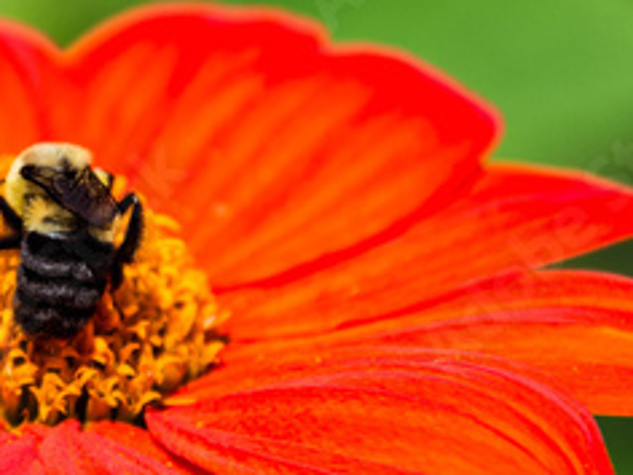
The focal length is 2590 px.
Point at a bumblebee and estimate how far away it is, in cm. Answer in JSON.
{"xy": [57, 240], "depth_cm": 16.9}
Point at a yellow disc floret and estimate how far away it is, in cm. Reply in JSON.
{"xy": [14, 360], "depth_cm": 17.2}
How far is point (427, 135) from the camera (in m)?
0.191
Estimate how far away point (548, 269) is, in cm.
18.0
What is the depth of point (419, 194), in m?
0.188
